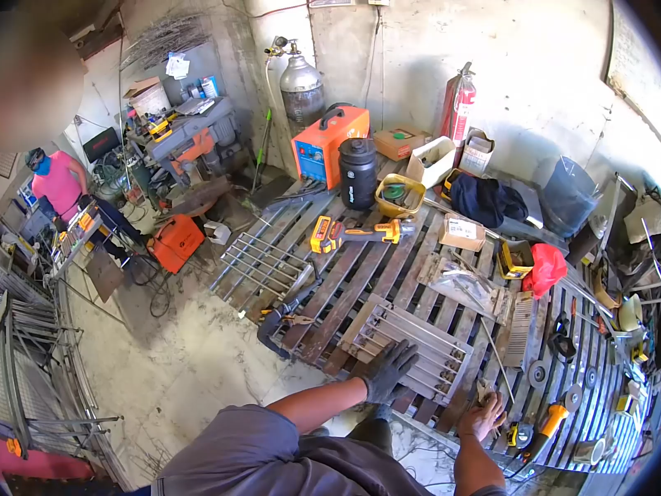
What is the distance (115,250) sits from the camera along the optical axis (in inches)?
80.95

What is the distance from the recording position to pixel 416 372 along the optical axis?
2.032 feet

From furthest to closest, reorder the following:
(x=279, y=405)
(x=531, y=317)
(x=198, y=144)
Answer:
(x=198, y=144) > (x=531, y=317) > (x=279, y=405)

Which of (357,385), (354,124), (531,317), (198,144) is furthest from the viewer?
(198,144)

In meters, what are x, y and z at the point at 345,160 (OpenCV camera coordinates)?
(0.052, -0.300, 0.837)

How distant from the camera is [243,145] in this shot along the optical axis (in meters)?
1.981

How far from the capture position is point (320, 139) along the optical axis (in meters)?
0.909

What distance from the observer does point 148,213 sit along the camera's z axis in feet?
7.825

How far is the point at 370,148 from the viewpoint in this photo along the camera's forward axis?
0.808 meters

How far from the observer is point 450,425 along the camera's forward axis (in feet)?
1.716

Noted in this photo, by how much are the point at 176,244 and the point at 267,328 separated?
1561mm

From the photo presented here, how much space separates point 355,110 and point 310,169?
348mm

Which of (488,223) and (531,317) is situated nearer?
(531,317)

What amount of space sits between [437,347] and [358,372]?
25.1 cm

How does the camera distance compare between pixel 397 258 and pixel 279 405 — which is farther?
pixel 397 258

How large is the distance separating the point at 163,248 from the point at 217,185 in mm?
844

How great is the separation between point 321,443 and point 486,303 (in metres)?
0.672

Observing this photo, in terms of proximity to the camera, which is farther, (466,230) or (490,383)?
(466,230)

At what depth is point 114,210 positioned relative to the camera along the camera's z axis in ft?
5.685

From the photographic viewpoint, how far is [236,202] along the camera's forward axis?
2017 millimetres

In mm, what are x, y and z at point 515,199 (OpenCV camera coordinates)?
(761, -202, 826)

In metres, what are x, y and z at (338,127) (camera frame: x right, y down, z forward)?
(0.038, -0.491, 0.956)

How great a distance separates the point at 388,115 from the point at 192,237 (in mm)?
1758
